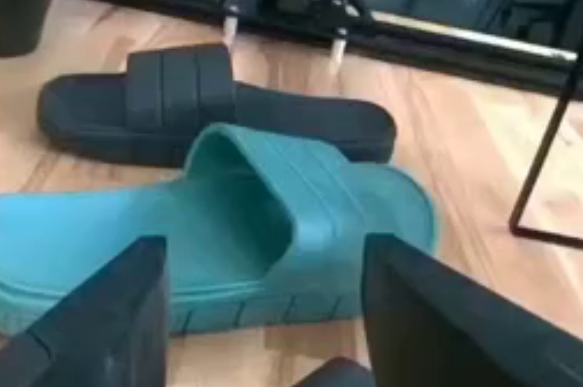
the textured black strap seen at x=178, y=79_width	2.6 inches.
